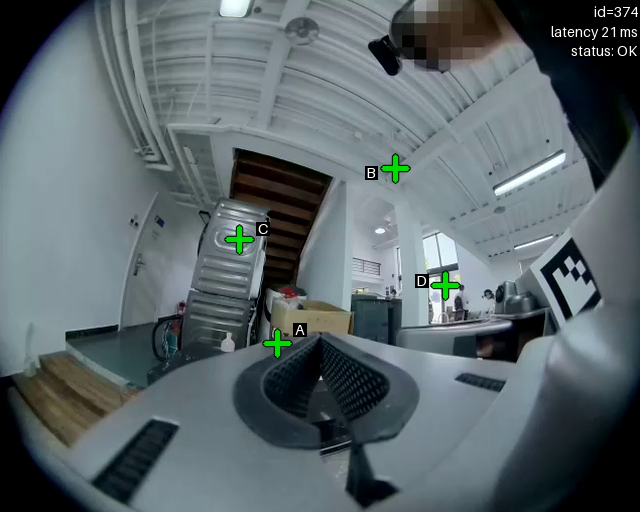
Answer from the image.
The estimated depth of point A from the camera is 0.1 m.
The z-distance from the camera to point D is 3.7 m.
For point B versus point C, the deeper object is point B.
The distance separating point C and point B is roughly 2.0 m.
